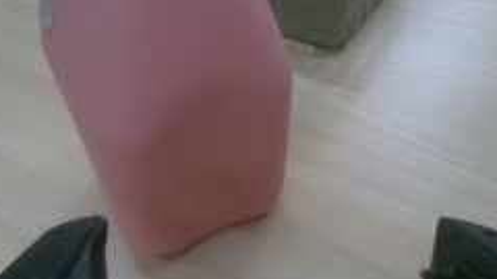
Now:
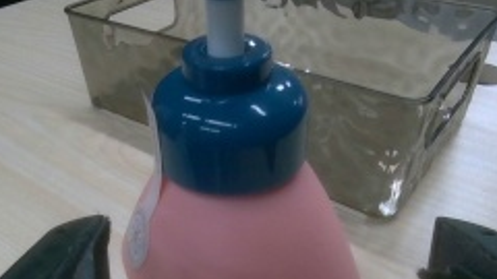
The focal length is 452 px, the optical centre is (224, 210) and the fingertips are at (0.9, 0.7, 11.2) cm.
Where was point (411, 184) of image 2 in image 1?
[359, 10]
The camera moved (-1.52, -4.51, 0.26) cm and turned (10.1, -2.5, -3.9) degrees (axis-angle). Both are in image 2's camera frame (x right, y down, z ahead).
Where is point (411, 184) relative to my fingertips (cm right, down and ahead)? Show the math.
In image 1: (359, 10)
Lens distortion: small
Corrected for the turn = (359, 10) rotated by (-10.1, 2.5, 3.9) degrees = (383, 107)
Disparity in y = 107 - 184 = -77 px
Pixels from centre = 107 - 210 = -103 px
Depth = (focal length * move down - pixels from centre * move ahead) / disparity = (452 * (-4.51) - (-103) * 0.26) / (-77) = (-2038.52 - (-26.78)) / (-77) = -2011.74 / (-77) = 26.1 cm
Right of the camera = (x - centre x) * depth / focal length = (411 - 224) * 26.1 / 452 = 10.8 cm
Down from the camera = (y - centre y) * depth / focal length = (184 - 210) * 26.1 / 452 = -1.5 cm
Offset = (right, down, depth) - fingertips = (10.8, -1.5, 26.1) - (0.9, 0.7, 11.2) = (9.9, -2.2, 14.9) cm
Between the fingers? no
